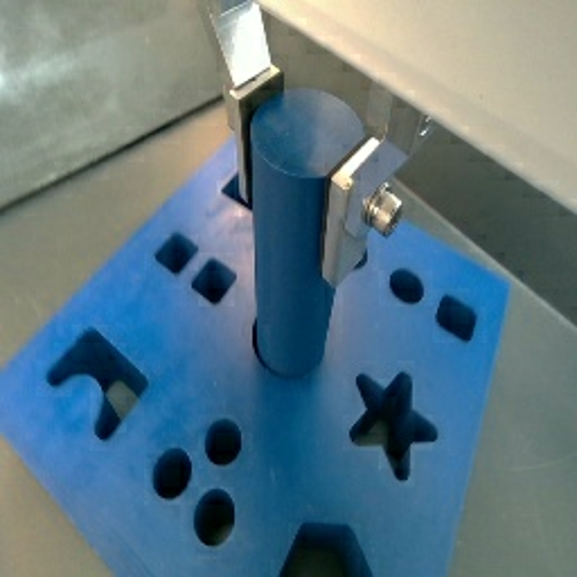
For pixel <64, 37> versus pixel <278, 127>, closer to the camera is pixel <278, 127>.
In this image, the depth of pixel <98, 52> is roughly 34.9 cm.
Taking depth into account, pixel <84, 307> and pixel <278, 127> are 15.8 cm apart.
